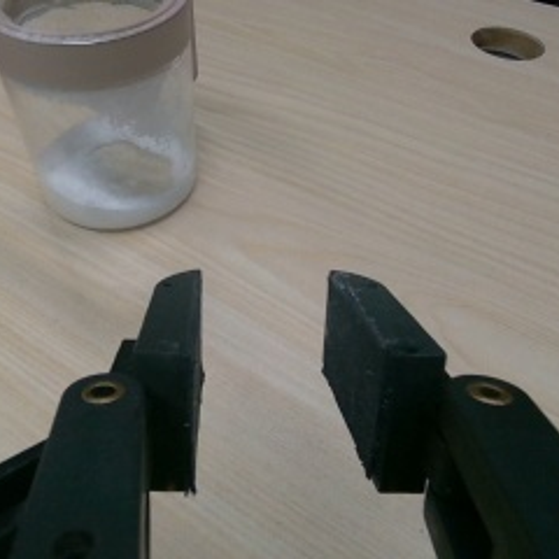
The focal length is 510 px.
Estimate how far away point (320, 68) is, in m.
0.336
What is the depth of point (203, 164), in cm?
27.3
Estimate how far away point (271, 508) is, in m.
0.164
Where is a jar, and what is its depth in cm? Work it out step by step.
Position in the image: (103, 115)
Edge pixels: (17, 115), (194, 115)
Size in pixels = 194 − 17 = 177 px
Real size ≈ 7.5 cm
Depth = focal length × real size ÷ size in pixels = 510 × 7.5 ÷ 177 = 21.6 cm
